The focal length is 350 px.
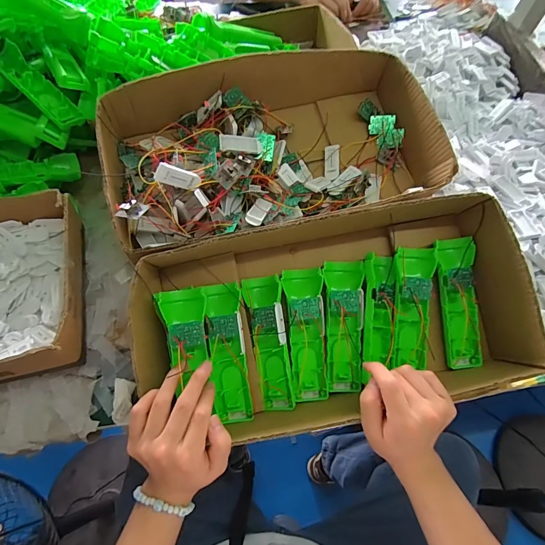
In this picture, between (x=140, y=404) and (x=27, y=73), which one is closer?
(x=140, y=404)

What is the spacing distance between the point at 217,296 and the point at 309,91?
0.335 meters

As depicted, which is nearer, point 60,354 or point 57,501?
point 60,354

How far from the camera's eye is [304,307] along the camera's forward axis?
434 millimetres

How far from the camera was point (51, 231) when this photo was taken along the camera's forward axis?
45.8 centimetres

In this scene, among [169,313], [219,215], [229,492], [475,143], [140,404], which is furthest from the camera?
[475,143]

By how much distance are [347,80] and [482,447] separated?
46.36 inches

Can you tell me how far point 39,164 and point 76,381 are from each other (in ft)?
1.073

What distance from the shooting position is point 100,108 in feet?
1.470

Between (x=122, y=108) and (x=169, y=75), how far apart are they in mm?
78

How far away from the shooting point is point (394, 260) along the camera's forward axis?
1.467ft

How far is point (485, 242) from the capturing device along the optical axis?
17.51 inches

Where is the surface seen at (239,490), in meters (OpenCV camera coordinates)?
(-0.057, 0.368, 0.583)

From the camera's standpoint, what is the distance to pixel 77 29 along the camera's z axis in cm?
52.2

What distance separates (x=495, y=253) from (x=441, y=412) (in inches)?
8.13

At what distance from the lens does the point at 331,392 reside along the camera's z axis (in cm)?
44.0

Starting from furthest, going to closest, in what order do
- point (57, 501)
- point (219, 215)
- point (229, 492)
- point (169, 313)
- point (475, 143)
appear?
point (57, 501), point (475, 143), point (229, 492), point (219, 215), point (169, 313)

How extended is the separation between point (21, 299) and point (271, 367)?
1.055 ft

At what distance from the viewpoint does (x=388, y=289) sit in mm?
446

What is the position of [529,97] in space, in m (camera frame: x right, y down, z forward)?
(0.499, -0.339, 0.727)

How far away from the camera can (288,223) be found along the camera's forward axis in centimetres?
40.3

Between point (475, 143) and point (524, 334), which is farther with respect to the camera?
point (475, 143)

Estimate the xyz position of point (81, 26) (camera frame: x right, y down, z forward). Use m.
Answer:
(-0.282, -0.361, 0.523)
